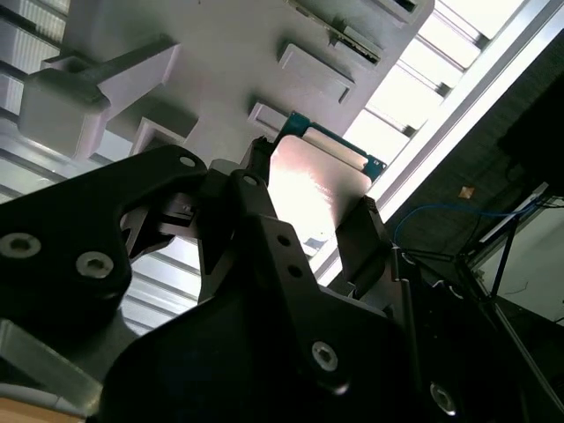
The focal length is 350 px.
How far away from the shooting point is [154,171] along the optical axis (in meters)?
0.10

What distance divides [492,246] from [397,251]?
127.1 centimetres

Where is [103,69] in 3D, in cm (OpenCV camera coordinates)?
(-8.5, -6.7, 16.5)

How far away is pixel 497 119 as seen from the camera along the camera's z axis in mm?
1100

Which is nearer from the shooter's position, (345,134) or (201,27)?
(201,27)

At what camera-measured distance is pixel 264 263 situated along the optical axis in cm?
8.0

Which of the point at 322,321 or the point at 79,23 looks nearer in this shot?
the point at 322,321

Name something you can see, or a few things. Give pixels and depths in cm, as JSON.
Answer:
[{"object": "cpu", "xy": [322, 181], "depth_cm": 14.9}, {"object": "ribbed metal worktop", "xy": [449, 53], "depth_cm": 25.6}, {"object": "grey fixture plate", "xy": [221, 53], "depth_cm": 25.2}]

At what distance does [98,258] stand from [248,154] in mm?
85

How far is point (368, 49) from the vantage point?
9.06 inches

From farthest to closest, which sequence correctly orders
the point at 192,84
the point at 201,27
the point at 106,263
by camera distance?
the point at 192,84, the point at 201,27, the point at 106,263

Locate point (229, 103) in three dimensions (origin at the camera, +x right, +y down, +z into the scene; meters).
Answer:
(-0.040, -0.083, 0.272)

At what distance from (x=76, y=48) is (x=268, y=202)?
0.24 meters

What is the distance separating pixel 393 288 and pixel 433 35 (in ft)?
0.72

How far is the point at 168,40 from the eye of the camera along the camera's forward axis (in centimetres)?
24.8

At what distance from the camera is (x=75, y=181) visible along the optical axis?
3.19 inches

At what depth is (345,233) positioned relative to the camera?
15.5 cm

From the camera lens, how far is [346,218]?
0.16 m
